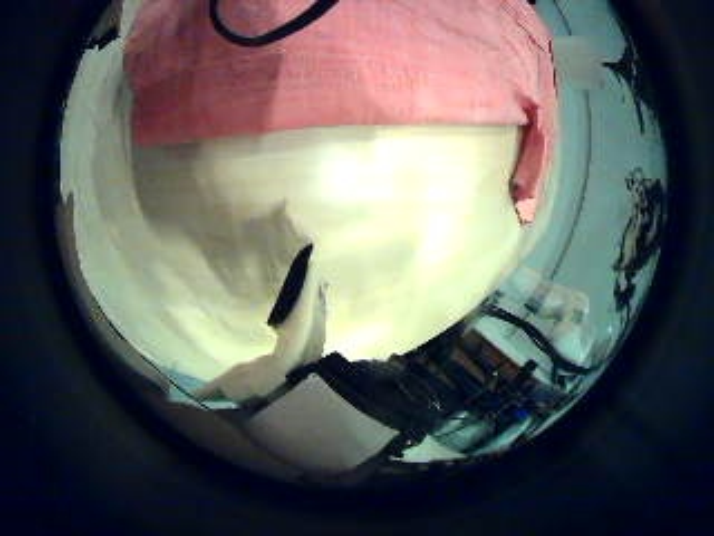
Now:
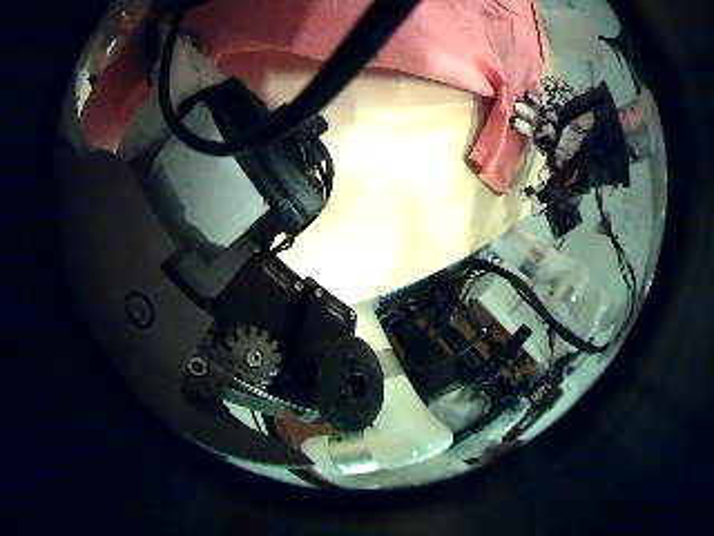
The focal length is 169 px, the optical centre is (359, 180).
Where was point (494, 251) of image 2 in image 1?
[500, 292]
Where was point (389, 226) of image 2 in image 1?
[416, 308]
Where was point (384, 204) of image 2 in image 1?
[416, 290]
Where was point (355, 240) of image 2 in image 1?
[379, 328]
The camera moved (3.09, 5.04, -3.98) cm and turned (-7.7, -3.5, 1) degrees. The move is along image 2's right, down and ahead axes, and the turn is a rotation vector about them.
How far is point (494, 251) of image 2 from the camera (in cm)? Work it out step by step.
Match in image 1: (500, 292)
Lens distortion: too large to triangulate
Estimated depth ~ 37.1 cm
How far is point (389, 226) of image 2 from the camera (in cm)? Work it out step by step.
Match in image 1: (416, 308)
Lens distortion: too large to triangulate
Estimated depth ~ 18.2 cm
